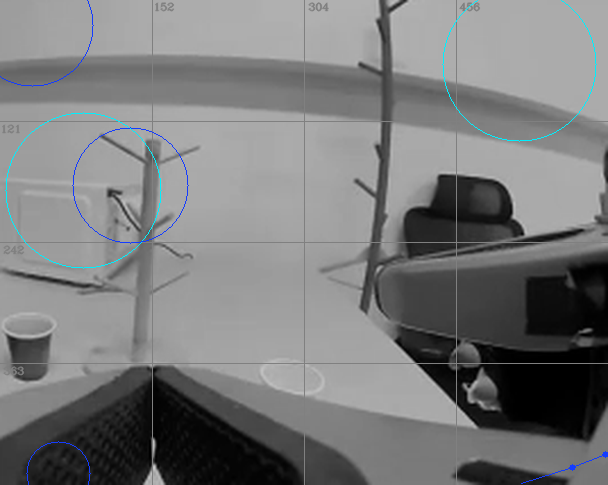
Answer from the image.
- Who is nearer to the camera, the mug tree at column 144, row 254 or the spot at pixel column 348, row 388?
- the mug tree at column 144, row 254
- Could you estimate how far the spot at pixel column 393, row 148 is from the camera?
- 1433 mm
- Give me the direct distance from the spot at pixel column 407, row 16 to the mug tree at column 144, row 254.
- 1344 mm
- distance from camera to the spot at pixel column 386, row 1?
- 1067 mm
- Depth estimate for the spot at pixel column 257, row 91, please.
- 1275 mm
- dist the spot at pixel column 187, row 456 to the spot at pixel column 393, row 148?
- 1465 mm
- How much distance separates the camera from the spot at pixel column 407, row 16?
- 1236 mm
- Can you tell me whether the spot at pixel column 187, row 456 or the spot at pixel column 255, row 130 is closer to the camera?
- the spot at pixel column 187, row 456
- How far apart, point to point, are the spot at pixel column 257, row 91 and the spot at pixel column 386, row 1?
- 567 mm
